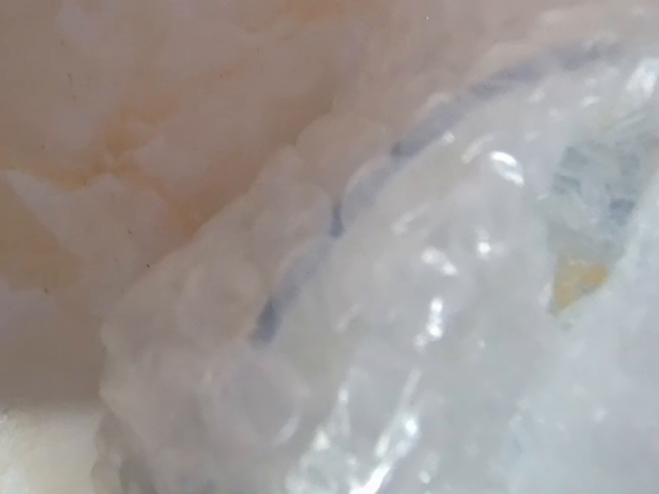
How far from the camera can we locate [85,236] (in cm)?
10.9

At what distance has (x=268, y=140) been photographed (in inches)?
4.96

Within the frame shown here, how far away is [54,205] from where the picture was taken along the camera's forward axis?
0.104 meters

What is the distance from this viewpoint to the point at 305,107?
129 millimetres

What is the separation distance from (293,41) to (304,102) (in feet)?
0.037

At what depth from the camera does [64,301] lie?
110 mm

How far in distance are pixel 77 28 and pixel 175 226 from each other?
0.124 ft

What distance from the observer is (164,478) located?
81mm

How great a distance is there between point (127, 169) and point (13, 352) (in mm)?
35

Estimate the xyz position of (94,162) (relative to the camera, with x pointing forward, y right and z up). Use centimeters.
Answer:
(10.6, -4.0, 1.3)

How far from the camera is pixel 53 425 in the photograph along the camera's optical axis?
0.115 m

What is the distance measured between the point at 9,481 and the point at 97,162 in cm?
5.5

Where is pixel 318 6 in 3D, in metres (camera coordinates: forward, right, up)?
(0.125, -0.003, 0.043)

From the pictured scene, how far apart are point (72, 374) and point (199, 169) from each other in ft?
0.134

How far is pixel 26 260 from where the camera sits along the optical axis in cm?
10.4

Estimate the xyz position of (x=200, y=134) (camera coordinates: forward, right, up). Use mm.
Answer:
(117, -23, 19)

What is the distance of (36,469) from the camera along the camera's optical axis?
11.5cm
